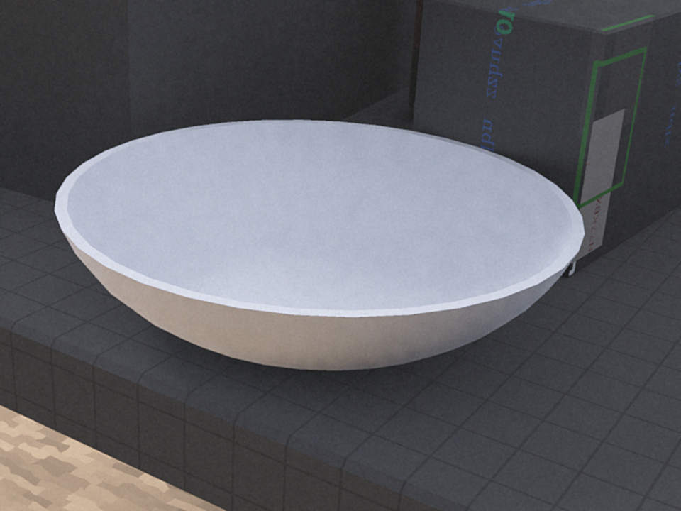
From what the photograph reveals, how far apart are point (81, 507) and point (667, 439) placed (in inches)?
46.42

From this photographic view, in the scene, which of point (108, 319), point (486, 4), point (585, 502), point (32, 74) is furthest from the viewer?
point (32, 74)

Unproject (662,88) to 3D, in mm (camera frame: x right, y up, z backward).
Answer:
(105, 54, -350)

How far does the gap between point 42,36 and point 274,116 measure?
0.10m

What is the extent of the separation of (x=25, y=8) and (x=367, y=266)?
0.14 metres

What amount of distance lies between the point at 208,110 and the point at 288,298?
105 mm

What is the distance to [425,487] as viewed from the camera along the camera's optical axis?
0.763 ft

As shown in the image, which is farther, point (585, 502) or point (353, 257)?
point (353, 257)

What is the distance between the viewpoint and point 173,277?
12.08 inches

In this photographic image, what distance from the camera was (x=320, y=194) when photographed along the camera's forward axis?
35.1cm

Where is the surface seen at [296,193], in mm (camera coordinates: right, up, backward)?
(-14, 20, -350)

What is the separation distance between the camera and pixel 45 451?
1435mm

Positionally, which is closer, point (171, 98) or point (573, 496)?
point (573, 496)

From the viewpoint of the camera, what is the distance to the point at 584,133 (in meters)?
0.32

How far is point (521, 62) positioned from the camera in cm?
32.3

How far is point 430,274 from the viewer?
323 millimetres

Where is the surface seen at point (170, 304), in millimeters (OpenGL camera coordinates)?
(-38, -11, -239)

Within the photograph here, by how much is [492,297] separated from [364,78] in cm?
26.3

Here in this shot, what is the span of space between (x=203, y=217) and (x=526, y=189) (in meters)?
0.10

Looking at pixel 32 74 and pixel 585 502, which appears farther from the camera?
pixel 32 74

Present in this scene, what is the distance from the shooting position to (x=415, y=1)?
1.697ft

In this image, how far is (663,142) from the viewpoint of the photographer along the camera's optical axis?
36.5cm

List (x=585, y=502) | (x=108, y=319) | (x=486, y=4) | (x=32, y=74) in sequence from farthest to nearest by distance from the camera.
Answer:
(x=32, y=74)
(x=486, y=4)
(x=108, y=319)
(x=585, y=502)
